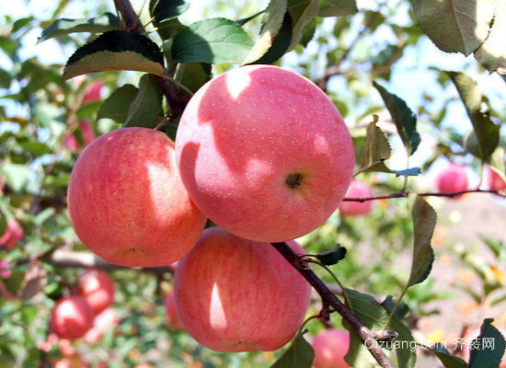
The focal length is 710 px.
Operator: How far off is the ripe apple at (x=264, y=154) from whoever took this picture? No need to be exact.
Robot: Depth: 32 cm.
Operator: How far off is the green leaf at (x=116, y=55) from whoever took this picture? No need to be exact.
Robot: Depth: 35 cm.
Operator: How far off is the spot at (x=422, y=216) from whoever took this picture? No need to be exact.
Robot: Depth: 37 cm.
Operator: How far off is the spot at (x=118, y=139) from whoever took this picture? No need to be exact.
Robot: Depth: 37 cm.
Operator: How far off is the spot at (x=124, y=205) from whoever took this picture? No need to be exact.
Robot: Depth: 35 cm.
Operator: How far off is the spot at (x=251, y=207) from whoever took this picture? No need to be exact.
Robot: Depth: 33 cm.
